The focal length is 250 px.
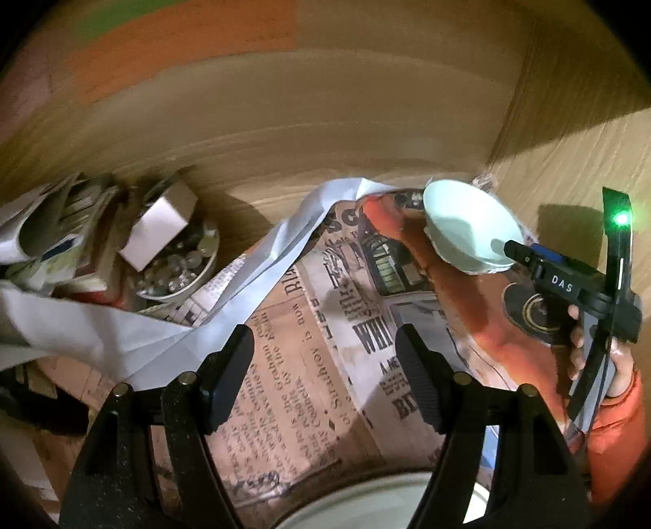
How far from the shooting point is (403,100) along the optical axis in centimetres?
22.4

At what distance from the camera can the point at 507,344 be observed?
8.19 inches

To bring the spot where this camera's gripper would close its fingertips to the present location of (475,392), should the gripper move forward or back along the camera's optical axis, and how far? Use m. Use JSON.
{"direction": "back", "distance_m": 0.069}

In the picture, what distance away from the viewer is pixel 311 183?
0.282m

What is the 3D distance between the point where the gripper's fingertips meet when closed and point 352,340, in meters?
0.096

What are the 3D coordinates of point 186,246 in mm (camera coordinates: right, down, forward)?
(-130, -15, 207)

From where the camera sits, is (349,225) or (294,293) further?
(349,225)

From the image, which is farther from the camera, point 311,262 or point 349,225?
point 349,225

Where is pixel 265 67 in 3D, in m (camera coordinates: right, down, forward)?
(-0.052, -0.168, 0.163)

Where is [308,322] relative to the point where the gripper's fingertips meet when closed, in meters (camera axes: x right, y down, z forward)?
(-0.016, 0.019, 0.091)

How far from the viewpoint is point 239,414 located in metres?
0.168

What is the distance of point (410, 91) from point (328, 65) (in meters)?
0.100

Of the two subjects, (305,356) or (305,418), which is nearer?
(305,418)

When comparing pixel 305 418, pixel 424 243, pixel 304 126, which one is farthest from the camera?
pixel 424 243

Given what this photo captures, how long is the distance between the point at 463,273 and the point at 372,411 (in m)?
0.190

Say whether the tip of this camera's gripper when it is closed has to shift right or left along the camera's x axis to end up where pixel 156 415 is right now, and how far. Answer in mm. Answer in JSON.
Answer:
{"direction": "left", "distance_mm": 57}

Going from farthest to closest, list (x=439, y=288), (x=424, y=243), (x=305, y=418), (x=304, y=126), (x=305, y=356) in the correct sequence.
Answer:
(x=424, y=243) → (x=439, y=288) → (x=304, y=126) → (x=305, y=356) → (x=305, y=418)

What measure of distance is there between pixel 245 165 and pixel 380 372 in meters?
0.239

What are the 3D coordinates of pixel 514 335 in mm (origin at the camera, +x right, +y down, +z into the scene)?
(215, 83, 215)

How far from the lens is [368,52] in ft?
0.563

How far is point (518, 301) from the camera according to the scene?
245 mm

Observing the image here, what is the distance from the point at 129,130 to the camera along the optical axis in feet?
0.499

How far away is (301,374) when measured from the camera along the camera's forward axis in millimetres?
193

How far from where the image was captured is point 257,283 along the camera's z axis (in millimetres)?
235

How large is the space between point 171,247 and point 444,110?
343 millimetres

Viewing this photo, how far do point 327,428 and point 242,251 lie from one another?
0.699 feet

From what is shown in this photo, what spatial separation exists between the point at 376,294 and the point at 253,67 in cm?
24.4
